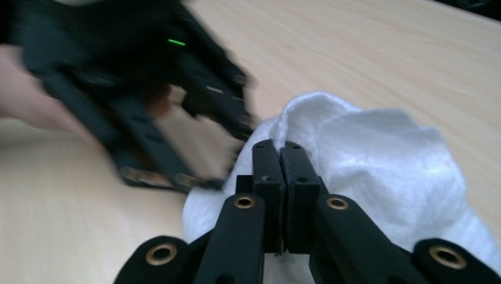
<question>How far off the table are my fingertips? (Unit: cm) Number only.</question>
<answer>7.6</answer>
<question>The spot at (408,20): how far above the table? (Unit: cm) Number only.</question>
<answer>0.0</answer>
